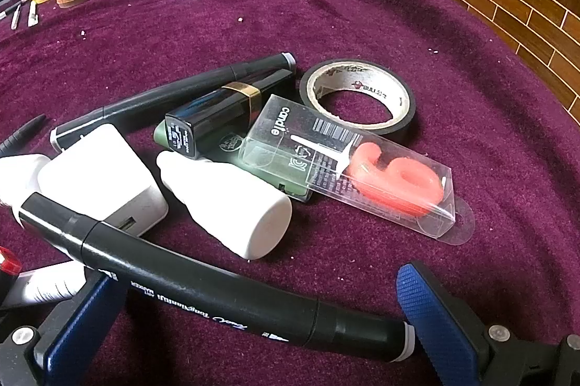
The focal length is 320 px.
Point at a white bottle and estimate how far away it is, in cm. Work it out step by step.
Location: (235, 206)
Opposite edges: (202, 227), (237, 167)
Size in the image = sqrt((237 - 202)^2 + (227 - 167)^2) = 69 px
Physical size ≈ 2.5 cm
Distance = focal length * physical size / size in the image = 320 * 2.5 / 69 = 11.6 cm
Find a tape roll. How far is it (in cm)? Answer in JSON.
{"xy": [357, 96], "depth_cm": 17.2}
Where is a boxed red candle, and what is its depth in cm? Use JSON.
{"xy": [360, 169], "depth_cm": 12.1}
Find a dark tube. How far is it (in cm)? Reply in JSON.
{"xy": [224, 112], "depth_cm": 13.0}
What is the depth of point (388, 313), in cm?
10.3
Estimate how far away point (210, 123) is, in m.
0.12
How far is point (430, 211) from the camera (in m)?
0.11
